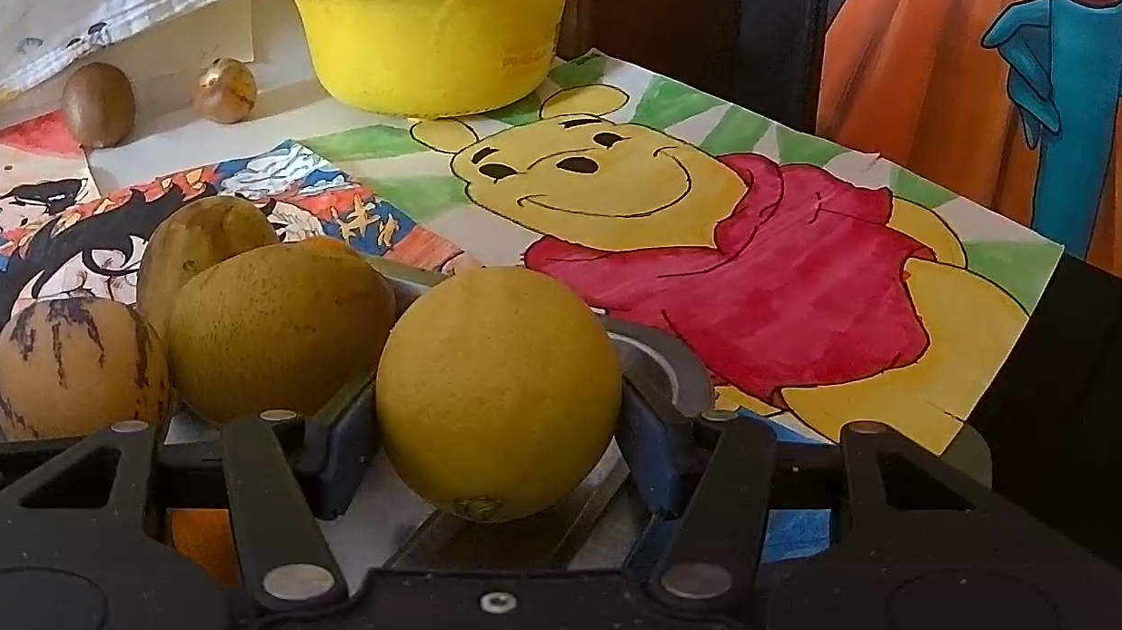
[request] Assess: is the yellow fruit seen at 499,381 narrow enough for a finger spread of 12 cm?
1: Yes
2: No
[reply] 1
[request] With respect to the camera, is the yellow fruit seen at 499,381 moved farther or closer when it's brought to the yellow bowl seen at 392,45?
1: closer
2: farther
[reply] 2
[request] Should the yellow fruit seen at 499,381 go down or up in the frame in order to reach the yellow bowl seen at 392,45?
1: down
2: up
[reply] 2
